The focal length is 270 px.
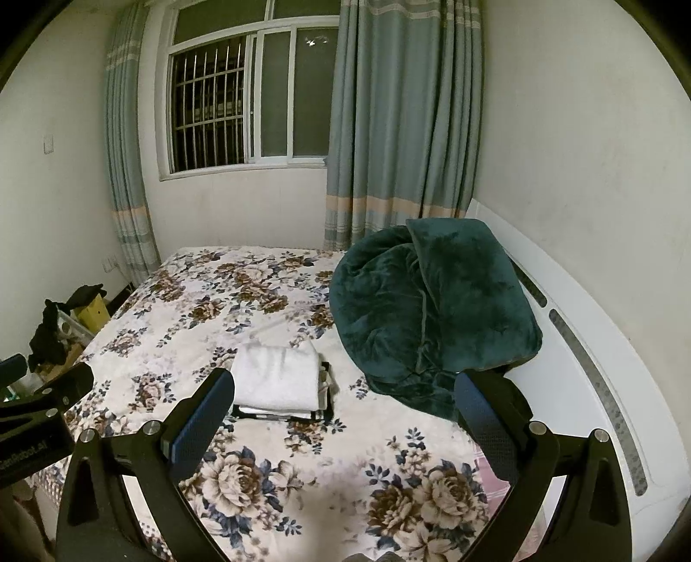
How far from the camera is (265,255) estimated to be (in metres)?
1.492

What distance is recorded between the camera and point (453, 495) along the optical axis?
20.09 inches

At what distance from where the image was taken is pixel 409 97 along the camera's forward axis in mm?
1138

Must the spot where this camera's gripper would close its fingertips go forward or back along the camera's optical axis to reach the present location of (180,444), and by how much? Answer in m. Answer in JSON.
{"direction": "back", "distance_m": 0.065}

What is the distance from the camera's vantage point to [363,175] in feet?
4.706

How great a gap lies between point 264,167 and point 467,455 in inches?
71.52

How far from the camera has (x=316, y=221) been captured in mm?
1691

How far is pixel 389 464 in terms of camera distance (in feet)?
1.974

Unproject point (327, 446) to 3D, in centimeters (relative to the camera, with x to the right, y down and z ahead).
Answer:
(-4.0, 41.0, 64.8)

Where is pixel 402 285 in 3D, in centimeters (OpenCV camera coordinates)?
(21.2, -3.8, 92.2)

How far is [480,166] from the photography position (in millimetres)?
1278

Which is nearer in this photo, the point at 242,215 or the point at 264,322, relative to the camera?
the point at 264,322

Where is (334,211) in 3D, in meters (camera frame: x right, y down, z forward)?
(-0.049, -0.503, 1.533)

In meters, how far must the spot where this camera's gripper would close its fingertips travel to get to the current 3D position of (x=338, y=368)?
0.779

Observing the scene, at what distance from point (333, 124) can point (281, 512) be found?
164.3 cm

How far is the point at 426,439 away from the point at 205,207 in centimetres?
195.6

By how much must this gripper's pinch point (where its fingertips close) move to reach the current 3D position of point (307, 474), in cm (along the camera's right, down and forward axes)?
(-9.1, 42.1, 44.5)

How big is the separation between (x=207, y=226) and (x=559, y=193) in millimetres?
2133

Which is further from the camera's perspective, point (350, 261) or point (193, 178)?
point (193, 178)

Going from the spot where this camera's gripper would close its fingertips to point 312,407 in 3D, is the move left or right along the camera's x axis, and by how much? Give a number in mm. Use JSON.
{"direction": "left", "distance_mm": 78}

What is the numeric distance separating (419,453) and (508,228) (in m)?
0.981

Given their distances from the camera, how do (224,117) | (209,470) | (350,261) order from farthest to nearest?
1. (224,117)
2. (350,261)
3. (209,470)

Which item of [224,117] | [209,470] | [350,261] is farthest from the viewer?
[224,117]

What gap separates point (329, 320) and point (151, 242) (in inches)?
70.82

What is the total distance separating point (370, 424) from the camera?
709mm

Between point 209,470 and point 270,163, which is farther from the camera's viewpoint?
point 270,163

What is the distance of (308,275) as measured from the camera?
4.325 feet
